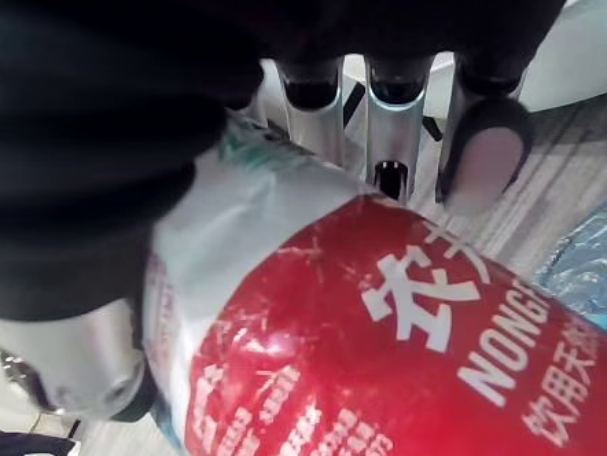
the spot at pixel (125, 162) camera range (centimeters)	5.6
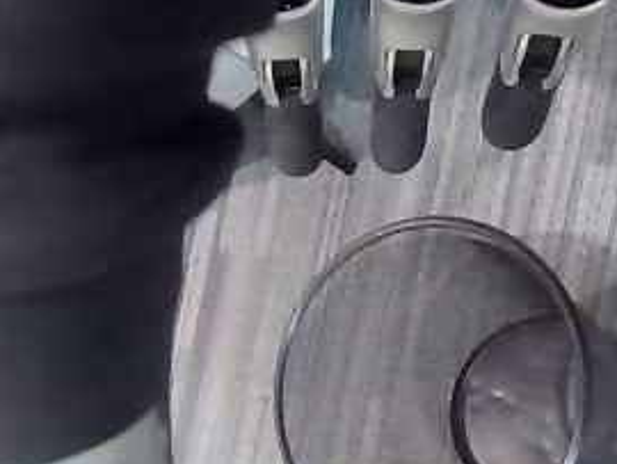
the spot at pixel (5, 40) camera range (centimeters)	4.3
